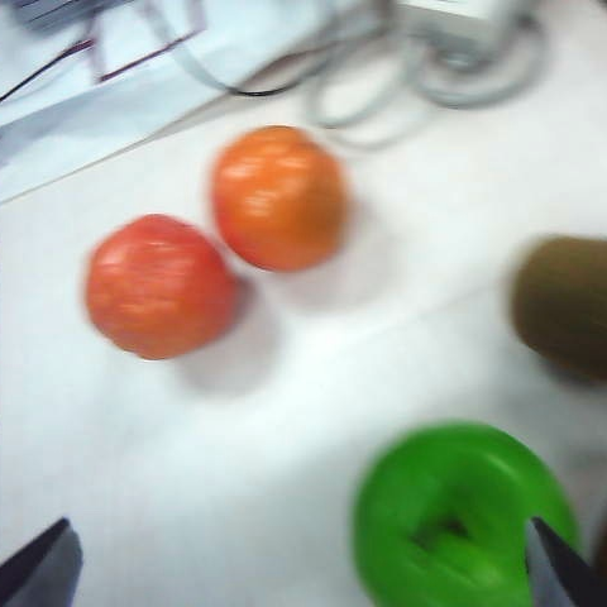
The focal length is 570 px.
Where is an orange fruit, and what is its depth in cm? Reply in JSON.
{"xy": [280, 202], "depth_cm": 27.9}
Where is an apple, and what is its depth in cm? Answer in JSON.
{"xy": [449, 498], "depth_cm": 19.6}
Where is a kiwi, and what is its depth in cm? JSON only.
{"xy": [594, 300], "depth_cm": 22.4}
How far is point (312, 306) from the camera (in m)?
0.325
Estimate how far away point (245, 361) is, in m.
0.322
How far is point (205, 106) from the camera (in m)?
0.426
